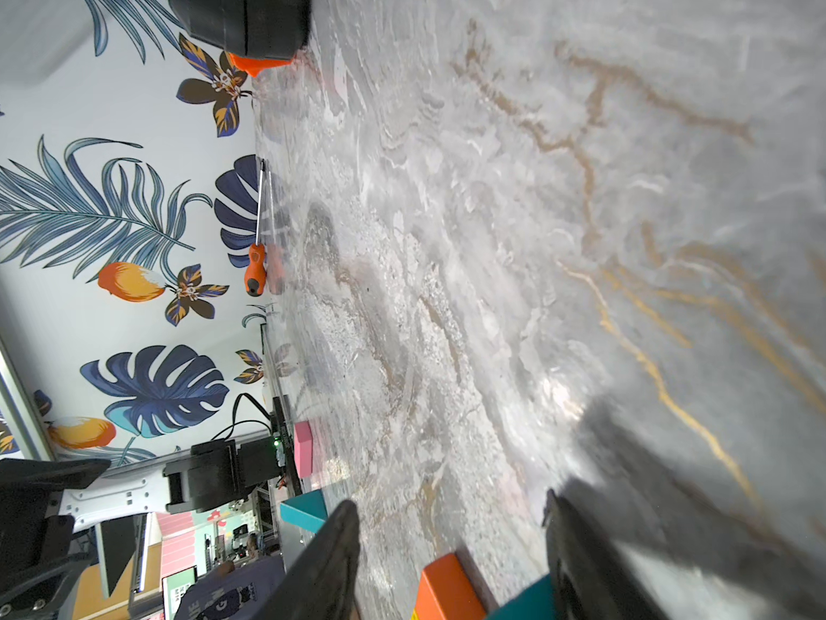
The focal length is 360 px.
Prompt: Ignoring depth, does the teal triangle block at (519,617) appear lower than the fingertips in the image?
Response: yes

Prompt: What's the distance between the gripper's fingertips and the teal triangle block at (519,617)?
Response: 0.024 m

